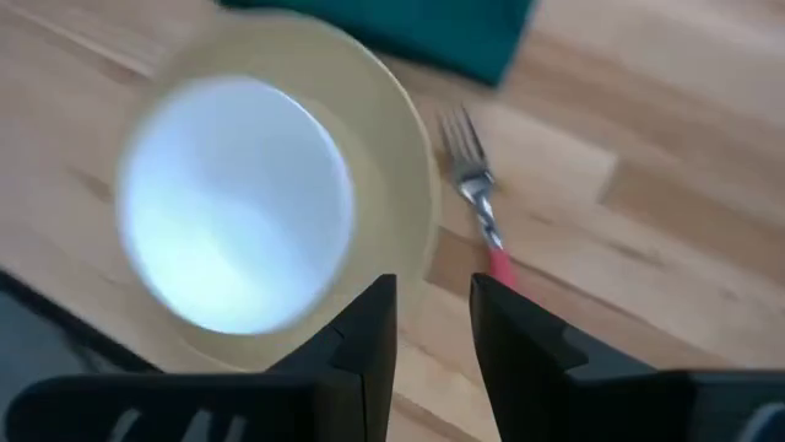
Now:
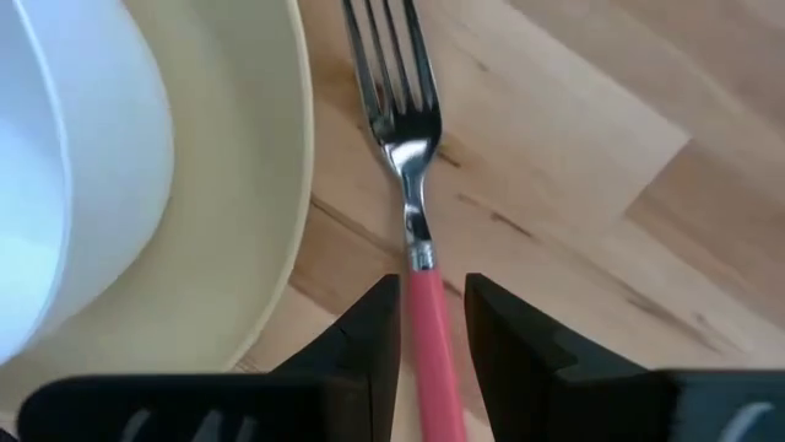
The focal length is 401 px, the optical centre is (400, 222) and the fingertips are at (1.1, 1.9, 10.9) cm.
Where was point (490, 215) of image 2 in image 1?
[529, 217]
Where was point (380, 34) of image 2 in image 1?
[456, 135]
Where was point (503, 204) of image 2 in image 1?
[534, 209]
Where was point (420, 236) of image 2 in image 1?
[493, 232]
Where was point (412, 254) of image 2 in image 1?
[488, 243]
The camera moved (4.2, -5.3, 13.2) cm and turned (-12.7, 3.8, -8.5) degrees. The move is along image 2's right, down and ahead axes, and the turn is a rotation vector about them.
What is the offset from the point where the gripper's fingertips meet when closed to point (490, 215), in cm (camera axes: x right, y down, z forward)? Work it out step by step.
Same point in image 1: (529, 217)
Lens distortion: small
Corrected for the turn = (529, 217) rotated by (12.7, -3.8, 8.5) degrees = (509, 145)
Parallax in y = 145 - 215 = -70 px
Pixels from centre = 145 - 222 = -77 px
Depth = (focal length * move down - pixels from centre * move ahead) / parallax = (401 * (-5.3) - (-77) * 13.2) / (-70) = (-2125.3 - (-1016.4)) / (-70) = -1108.9 / (-70) = 15.8 cm
Right of the camera = (x - centre x) * depth / focal length = (490 - 400) * 15.8 / 401 = 3.5 cm
Down from the camera = (y - centre y) * depth / focal length = (215 - 222) * 15.8 / 401 = -0.3 cm
From the fingertips = (right, down, depth) - fingertips = (3.5, -0.3, 15.8) - (1.1, 1.9, 10.9) = (2.4, -2.2, 4.9) cm
If I closed now, would that point be between the fingertips? no
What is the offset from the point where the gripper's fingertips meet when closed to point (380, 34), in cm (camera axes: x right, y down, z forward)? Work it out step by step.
Same point in image 1: (456, 135)
Lens distortion: small
Corrected for the turn = (456, 135) rotated by (12.7, -3.8, 8.5) degrees = (452, 45)
Parallax in x = 452 - 380 = 72 px
Pixels from centre = 452 - 400 = 52 px
Depth = (focal length * move right - pixels from centre * move ahead) / parallax = (401 * 4.2 - 52 * 13.2) / 72 = (1684.2 - 686.4) / 72 = 997.8 / 72 = 13.9 cm
Right of the camera = (x - centre x) * depth / focal length = (380 - 400) * 13.9 / 401 = -0.7 cm
Down from the camera = (y - centre y) * depth / focal length = (34 - 222) * 13.9 / 401 = -6.5 cm
From the fingertips = (right, down, depth) - fingertips = (-0.7, -6.5, 13.9) - (1.1, 1.9, 10.9) = (-1.8, -8.4, 3.0) cm
If I closed now, would that point be between the fingertips? no
